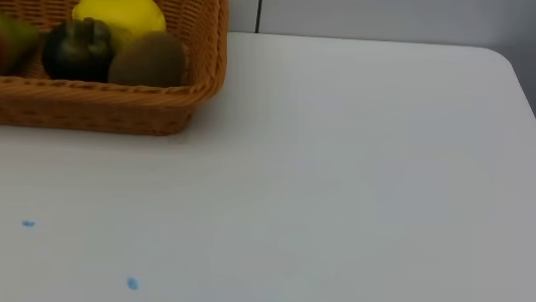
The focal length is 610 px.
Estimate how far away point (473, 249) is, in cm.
51.2
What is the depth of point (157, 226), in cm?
51.3
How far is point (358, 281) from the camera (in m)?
0.483
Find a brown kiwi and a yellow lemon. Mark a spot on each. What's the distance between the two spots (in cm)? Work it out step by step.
Brown kiwi: pixel (153, 61), depth ≈ 55.7 cm
Yellow lemon: pixel (130, 15), depth ≈ 59.6 cm
Offset in the image plane ≈ 5.9 cm
Depth offset = 59.6 - 55.7 = 3.9 cm
Straight-line distance = sqrt(offset in the image plane^2 + depth offset^2) = sqrt(5.9^2 + 3.9^2) = 7.1 cm
